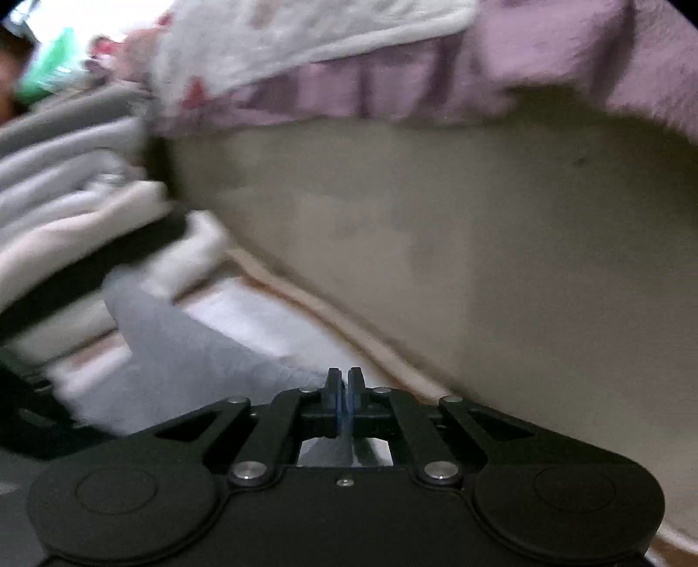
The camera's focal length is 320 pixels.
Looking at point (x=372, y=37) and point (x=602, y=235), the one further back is point (x=372, y=37).
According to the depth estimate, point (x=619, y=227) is 0.121 m from the camera.
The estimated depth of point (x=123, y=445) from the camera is 0.056 m.
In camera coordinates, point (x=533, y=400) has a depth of 0.203 m.
